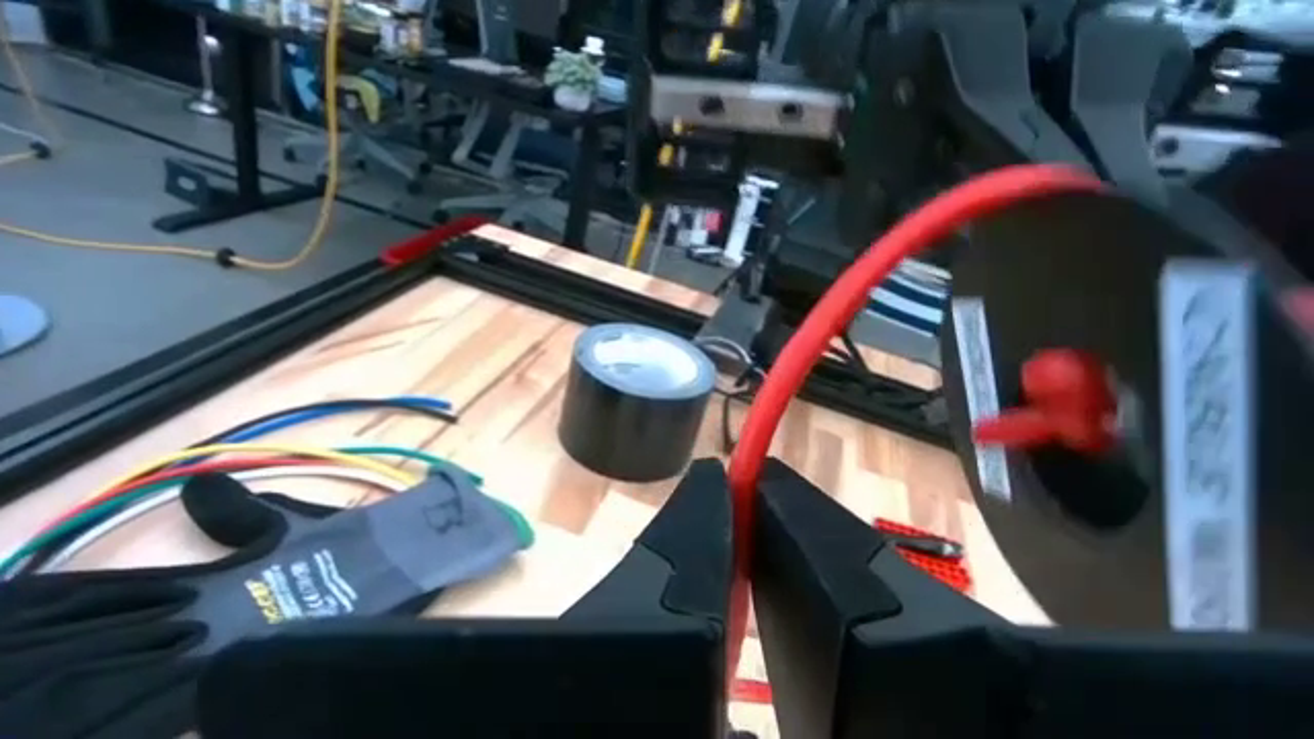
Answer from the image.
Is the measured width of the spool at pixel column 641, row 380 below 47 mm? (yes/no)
no
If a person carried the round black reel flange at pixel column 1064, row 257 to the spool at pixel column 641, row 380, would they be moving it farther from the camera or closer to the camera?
farther
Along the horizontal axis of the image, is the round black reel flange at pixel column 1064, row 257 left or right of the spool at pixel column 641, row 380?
right
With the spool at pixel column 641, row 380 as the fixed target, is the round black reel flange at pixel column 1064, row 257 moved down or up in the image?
down
